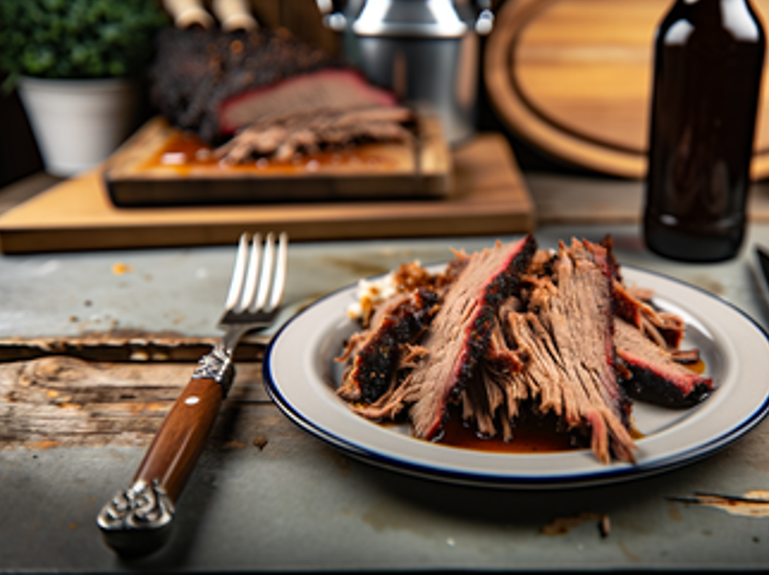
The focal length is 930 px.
The physical width of the brisket slice at (576, 349) comes out to 4.5 cm.
Straight-line distance, the brisket slice at (576, 349) to the dinner fork at (197, 404): 19.3 cm.
The distance between the lens and the dinner fork at (197, 404) is 45.6 cm.
